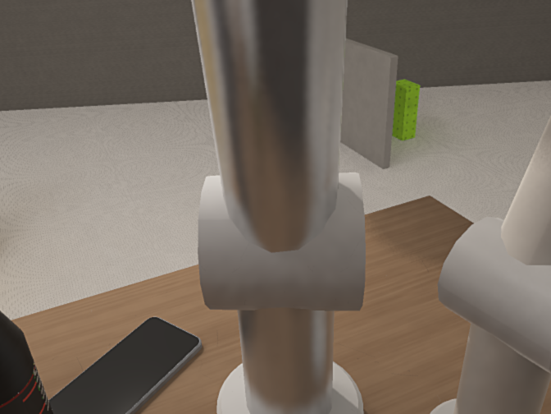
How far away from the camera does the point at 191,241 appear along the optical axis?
2.000 m

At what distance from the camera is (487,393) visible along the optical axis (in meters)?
0.344

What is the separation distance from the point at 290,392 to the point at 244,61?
0.248m

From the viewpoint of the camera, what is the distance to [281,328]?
1.144 feet

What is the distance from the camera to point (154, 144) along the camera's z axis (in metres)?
2.832

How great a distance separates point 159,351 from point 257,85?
364 mm

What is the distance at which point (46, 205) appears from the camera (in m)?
2.288

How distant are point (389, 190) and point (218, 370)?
187.4 centimetres

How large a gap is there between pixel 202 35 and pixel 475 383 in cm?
27.3

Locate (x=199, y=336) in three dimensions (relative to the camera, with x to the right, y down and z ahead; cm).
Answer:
(-7.9, 13.4, 54.7)

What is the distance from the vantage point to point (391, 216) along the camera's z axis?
0.736 metres

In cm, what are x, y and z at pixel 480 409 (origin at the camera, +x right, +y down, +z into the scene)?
(13.2, 13.1, 35.4)

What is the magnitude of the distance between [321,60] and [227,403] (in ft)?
0.999

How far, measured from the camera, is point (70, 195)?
7.761 feet

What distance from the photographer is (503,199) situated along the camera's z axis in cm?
218.7

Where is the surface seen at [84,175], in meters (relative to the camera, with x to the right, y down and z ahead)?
(-0.928, -0.154, 2.536)

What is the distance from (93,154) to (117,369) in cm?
242.6

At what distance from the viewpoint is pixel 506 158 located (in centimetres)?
250.4
